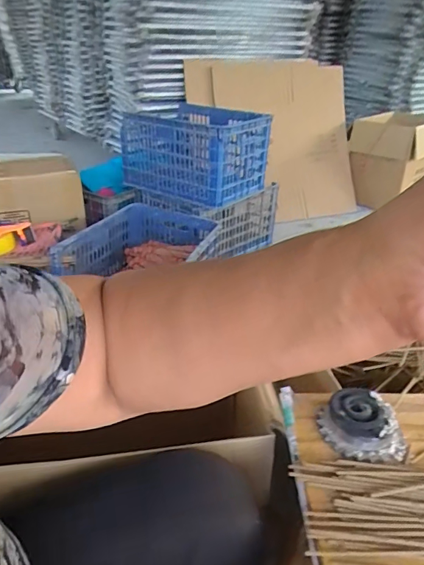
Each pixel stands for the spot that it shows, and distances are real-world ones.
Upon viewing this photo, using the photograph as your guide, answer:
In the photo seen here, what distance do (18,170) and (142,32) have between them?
78.3 centimetres

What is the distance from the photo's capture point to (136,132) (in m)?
1.65

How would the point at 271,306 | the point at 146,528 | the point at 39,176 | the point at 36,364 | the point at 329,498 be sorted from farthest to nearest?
the point at 39,176
the point at 329,498
the point at 146,528
the point at 36,364
the point at 271,306

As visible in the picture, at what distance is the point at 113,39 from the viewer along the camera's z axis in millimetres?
2143

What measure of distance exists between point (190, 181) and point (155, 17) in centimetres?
79.5

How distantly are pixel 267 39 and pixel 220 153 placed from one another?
2.576 feet

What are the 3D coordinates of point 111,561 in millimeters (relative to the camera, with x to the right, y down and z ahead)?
(-82, 229, 356)

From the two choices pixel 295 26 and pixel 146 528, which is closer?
pixel 146 528

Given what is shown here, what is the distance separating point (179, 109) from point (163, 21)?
33.2cm

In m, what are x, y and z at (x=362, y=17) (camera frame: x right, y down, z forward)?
(0.769, -1.356, 2.344)

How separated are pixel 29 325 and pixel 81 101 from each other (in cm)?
266.4

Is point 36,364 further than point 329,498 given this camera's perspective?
No

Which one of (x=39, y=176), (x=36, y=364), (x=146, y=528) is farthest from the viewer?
(x=39, y=176)

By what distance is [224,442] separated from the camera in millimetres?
498

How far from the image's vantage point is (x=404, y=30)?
7.440 ft

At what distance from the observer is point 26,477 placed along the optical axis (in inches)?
18.08

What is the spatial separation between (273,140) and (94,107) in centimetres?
99.4

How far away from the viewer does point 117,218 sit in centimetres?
141.2

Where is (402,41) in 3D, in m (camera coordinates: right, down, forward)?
(0.956, -1.207, 2.293)

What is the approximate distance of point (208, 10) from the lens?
1.87m

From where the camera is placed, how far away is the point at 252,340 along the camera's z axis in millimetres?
211

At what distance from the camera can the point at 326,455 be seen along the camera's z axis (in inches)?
17.92
